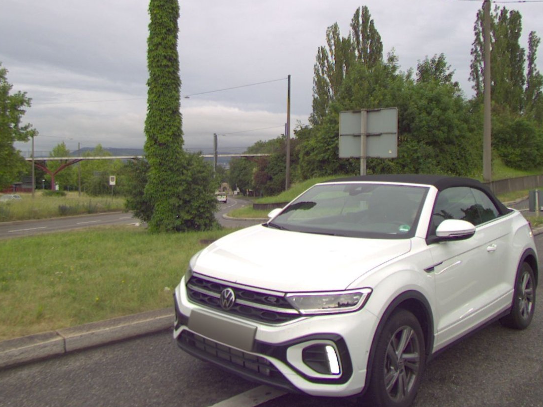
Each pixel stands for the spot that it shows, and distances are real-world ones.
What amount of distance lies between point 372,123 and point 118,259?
34.4ft

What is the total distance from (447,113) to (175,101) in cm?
2476

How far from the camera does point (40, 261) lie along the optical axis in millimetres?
8311

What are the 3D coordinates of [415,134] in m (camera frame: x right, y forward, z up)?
(10.11, 35.71, 4.70)

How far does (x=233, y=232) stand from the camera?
4159mm

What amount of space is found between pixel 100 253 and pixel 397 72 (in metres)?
39.3

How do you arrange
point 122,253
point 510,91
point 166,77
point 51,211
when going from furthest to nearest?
point 510,91 > point 51,211 > point 166,77 > point 122,253

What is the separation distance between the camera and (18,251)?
9753 mm

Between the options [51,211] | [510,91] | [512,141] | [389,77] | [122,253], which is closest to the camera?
[122,253]

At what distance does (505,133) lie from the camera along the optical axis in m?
50.0

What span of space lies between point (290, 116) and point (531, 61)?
53379 millimetres

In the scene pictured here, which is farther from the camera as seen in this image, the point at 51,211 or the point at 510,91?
the point at 510,91

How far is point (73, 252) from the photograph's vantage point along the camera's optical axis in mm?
9250

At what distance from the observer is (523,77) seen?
82.1 meters

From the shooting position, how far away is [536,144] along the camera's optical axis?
50.5 meters

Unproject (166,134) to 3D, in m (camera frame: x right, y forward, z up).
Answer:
(-3.36, 15.38, 2.13)

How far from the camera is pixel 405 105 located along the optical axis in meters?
36.5

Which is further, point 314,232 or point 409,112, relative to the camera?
point 409,112

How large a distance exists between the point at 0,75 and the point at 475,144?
107 feet

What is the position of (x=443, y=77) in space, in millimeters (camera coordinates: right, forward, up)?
(13061, 38624, 9288)

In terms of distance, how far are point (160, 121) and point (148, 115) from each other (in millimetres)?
549

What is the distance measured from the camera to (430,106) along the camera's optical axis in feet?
116

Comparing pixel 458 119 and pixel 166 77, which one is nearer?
pixel 166 77
